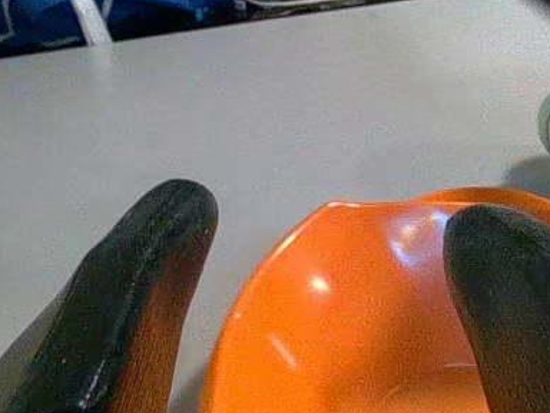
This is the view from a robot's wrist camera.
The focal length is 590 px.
Question: How far into the scene is point (464, 254), counting from the camera? A rough figure will do.
Answer: 10 centimeters.

Question: What distance is point (15, 45) from the camera at? A rough figure will do.
Answer: 70 centimeters.

Question: Quick one: depth of point (113, 323)? A rough figure will do.
Answer: 7 centimeters.

Question: Do you think point (483, 284) or point (413, 235) is closer to the camera?
Answer: Point (483, 284).

Question: Does point (500, 151) appear closer to the camera than point (116, 314) in this picture? Answer yes or no.
Answer: No.

